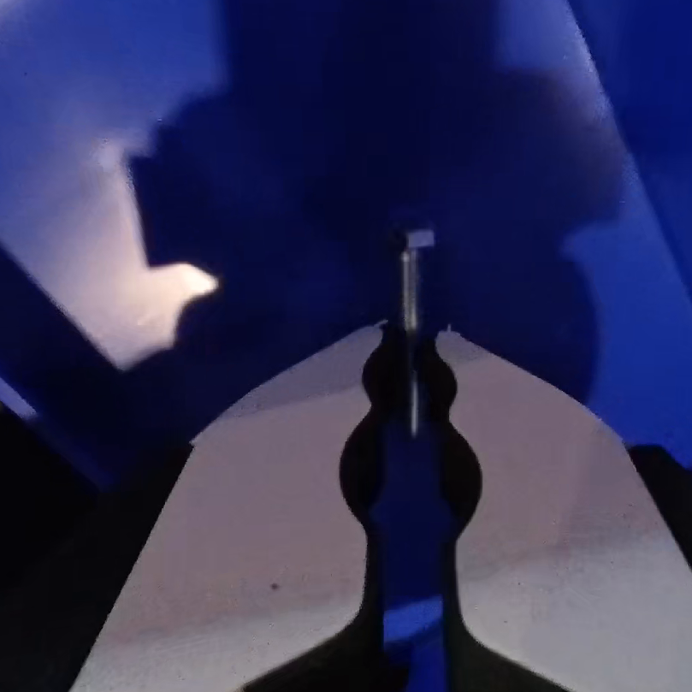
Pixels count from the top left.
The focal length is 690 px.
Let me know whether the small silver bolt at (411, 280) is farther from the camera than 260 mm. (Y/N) N.
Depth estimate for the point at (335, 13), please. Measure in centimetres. Approximately 12.7 cm.
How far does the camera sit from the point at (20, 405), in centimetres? Approximately 14.9 cm.
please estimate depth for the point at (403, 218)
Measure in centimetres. Approximately 14.1 cm.
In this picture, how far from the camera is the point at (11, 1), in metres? Approximately 0.124 m.
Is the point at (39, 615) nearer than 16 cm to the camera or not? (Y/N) Y.
